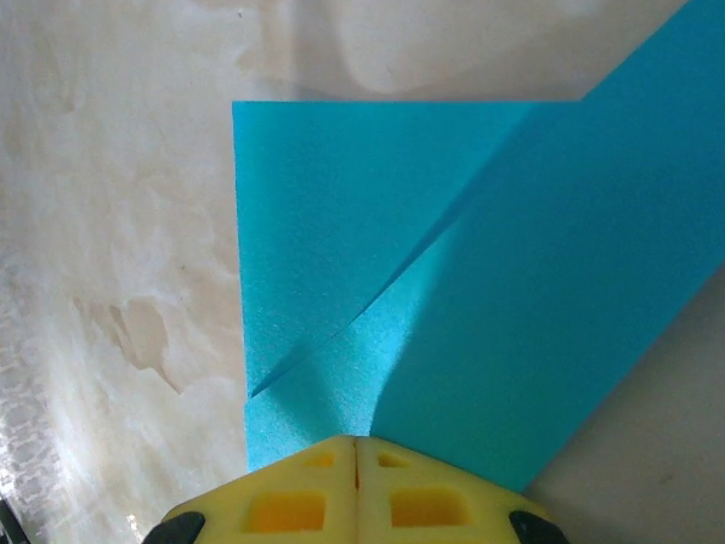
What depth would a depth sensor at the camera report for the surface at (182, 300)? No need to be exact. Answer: 5 inches
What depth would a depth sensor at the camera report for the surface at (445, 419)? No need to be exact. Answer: 3 inches
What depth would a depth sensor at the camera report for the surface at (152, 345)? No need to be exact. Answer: 6 inches
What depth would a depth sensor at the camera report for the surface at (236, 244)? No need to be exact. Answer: 4 inches
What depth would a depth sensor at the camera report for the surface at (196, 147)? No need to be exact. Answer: 4 inches
